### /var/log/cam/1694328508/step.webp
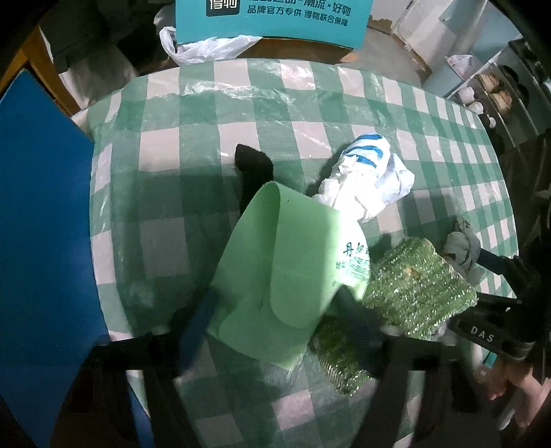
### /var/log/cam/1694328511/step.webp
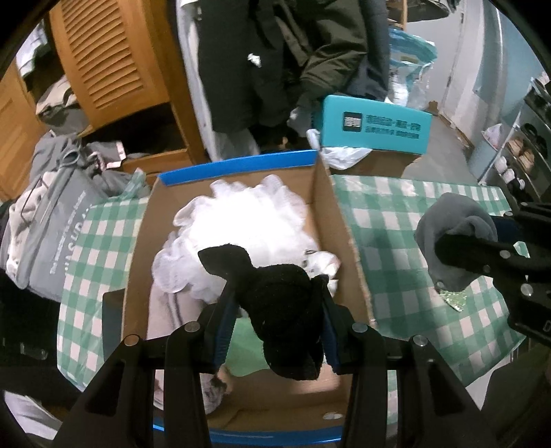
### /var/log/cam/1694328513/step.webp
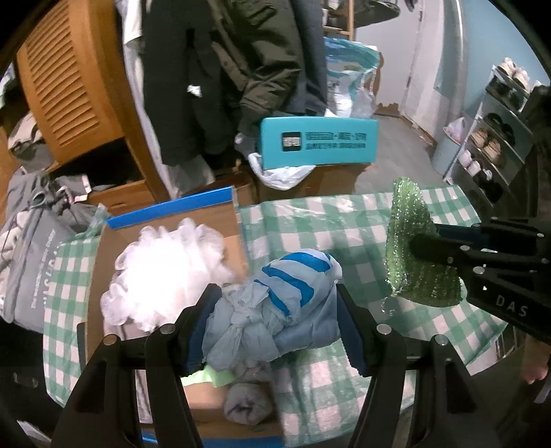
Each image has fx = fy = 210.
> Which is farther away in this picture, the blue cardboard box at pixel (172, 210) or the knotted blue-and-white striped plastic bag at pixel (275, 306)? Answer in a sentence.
Between the blue cardboard box at pixel (172, 210) and the knotted blue-and-white striped plastic bag at pixel (275, 306), the one lying at greater depth is the blue cardboard box.
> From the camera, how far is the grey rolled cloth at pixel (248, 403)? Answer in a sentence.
The camera depth at the grey rolled cloth at pixel (248, 403) is 18.4 centimeters.
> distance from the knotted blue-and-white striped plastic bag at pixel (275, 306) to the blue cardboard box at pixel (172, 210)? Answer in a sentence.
The blue cardboard box at pixel (172, 210) lies at a distance from the knotted blue-and-white striped plastic bag at pixel (275, 306) of about 24.5 centimeters.
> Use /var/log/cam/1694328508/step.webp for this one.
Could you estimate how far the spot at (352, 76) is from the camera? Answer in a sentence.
In camera coordinates, the spot at (352, 76) has a depth of 16.2 centimeters.
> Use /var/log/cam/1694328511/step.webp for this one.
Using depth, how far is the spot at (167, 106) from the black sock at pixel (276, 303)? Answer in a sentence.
Between the spot at (167, 106) and the black sock at pixel (276, 303), the distance is 72.0 centimeters.
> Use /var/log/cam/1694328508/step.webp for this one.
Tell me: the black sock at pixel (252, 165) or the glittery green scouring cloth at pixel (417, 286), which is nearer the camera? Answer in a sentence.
Between the black sock at pixel (252, 165) and the glittery green scouring cloth at pixel (417, 286), the one that comes first in depth is the glittery green scouring cloth.
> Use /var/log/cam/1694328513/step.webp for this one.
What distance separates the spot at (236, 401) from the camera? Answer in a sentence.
The spot at (236, 401) appears at a camera distance of 18.5 centimeters.
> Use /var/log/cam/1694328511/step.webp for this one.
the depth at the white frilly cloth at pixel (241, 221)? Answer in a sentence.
The white frilly cloth at pixel (241, 221) has a depth from the camera of 19.2 centimeters.
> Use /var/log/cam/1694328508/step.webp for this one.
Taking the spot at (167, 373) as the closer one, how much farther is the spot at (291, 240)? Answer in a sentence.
The depth of the spot at (291, 240) exceeds that of the spot at (167, 373) by 3.3 centimeters.
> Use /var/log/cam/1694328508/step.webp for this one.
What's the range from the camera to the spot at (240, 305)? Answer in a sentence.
Measured from the camera, the spot at (240, 305) is 9.3 centimeters away.
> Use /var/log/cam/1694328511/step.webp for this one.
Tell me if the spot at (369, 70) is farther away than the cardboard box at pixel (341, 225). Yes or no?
Yes.
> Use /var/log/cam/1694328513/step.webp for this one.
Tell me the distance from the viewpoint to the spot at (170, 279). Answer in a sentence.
The z-distance from the camera to the spot at (170, 279) is 20.2 centimeters.
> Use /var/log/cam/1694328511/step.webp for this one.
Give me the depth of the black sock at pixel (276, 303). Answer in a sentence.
Along the camera's viewing axis, the black sock at pixel (276, 303) is 9.3 centimeters out.
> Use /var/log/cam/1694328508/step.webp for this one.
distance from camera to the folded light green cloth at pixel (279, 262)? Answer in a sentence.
The image puts the folded light green cloth at pixel (279, 262) at a depth of 8.4 centimeters.
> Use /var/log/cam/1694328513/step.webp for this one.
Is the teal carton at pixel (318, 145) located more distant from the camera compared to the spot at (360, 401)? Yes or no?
Yes.
